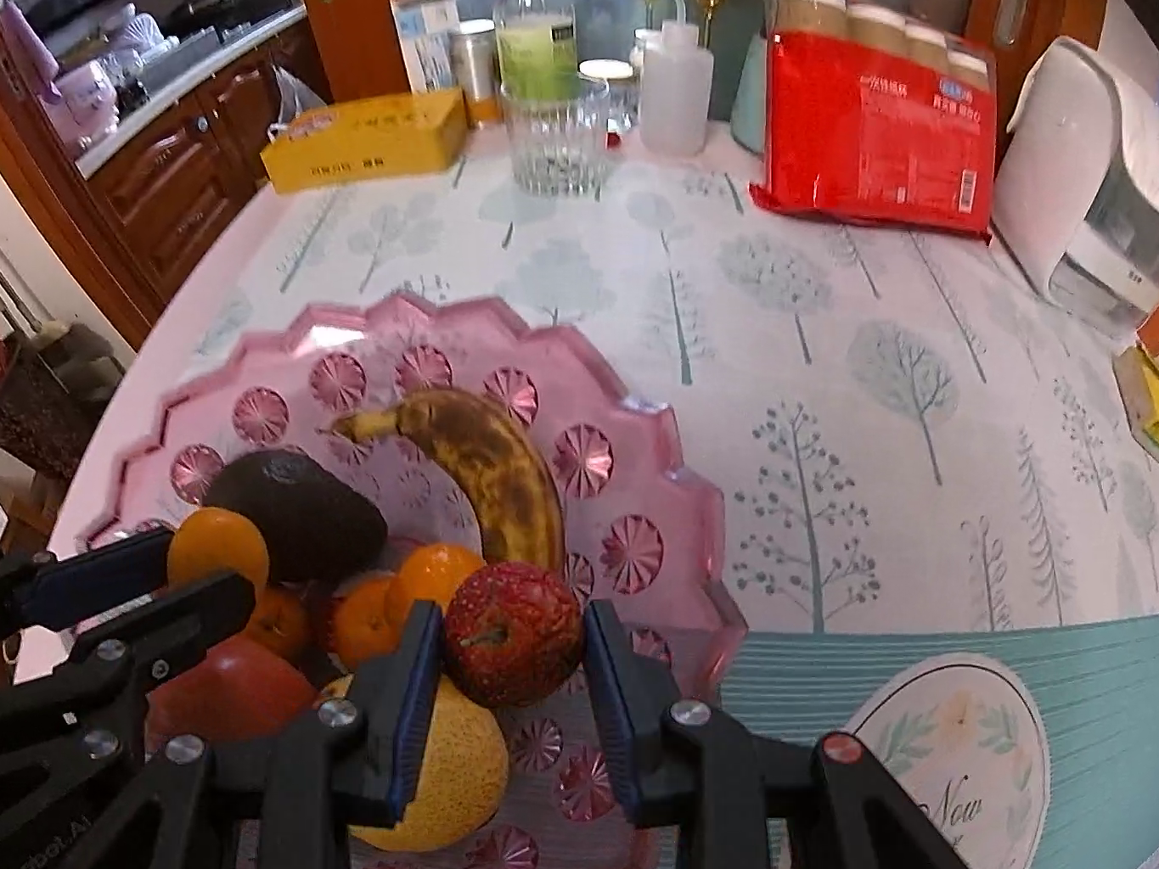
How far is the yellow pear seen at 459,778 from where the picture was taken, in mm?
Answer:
Estimated at 136 mm.
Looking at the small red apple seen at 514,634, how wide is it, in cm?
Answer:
Best guess: 3.0 cm.
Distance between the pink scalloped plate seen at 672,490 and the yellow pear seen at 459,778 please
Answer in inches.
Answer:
I'd say 4.6 in.
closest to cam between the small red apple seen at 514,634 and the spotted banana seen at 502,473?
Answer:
The small red apple is closest.
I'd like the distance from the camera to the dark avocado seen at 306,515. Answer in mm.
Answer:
Its depth is about 198 mm.
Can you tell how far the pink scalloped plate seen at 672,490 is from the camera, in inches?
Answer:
That's 6.9 in.
